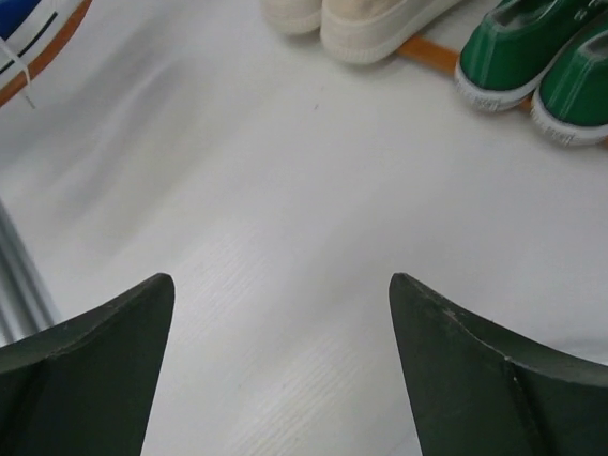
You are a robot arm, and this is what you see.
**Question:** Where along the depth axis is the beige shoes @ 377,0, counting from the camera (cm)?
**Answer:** 36.3 centimeters.

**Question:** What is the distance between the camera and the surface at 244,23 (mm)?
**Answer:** 516 millimeters.

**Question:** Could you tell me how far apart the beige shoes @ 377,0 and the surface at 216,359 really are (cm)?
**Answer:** 33.8 centimeters.

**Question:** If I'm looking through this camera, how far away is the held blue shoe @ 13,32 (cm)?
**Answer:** 35.0 centimeters.

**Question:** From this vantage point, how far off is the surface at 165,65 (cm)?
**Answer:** 52.1 centimeters.

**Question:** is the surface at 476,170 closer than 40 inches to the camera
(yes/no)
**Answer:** Yes.

